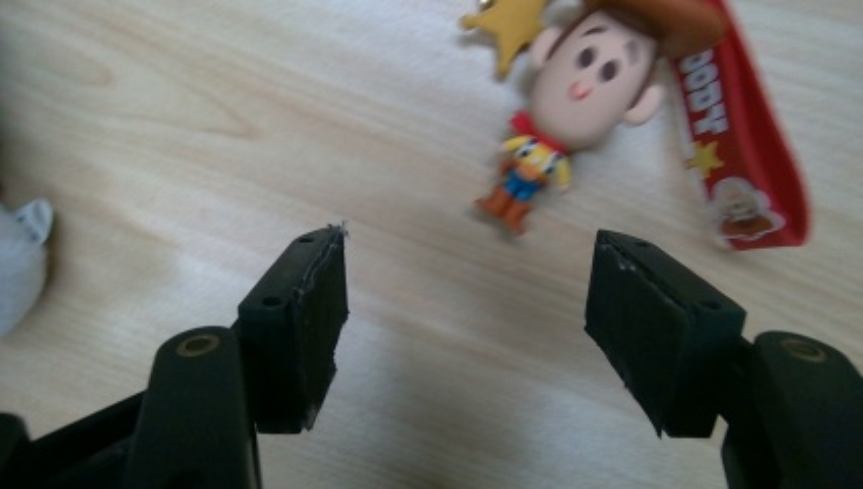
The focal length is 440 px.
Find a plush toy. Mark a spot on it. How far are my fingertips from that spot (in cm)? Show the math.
Where the fingertips would meet: pixel (465, 270), depth: about 11.2 cm
Plush toy: pixel (25, 225), depth: about 12.9 cm
Ahead = object depth - fingertip depth = 12.9 - 11.2 = 1.7 cm
Right of the fingertips: about -12.8 cm
Down from the fingertips: about -1.2 cm
Straight-line distance = sqrt(ahead^2 + right^2 + down^2) = sqrt(1.7^2 + (-12.8)^2 + (-1.2)^2) = 13.0 cm
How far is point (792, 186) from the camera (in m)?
0.107
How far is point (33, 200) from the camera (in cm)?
13.9
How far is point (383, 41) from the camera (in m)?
0.131
